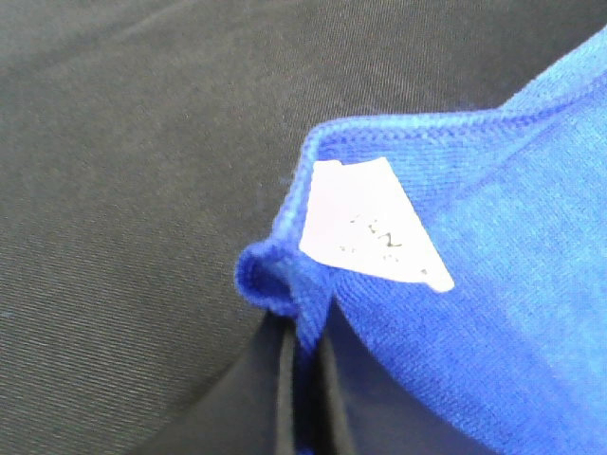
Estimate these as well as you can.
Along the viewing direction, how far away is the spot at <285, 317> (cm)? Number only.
10.3
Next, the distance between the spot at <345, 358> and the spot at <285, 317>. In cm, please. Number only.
2.0
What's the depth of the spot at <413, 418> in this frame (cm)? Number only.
6.8
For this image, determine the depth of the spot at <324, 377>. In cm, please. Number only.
8.3
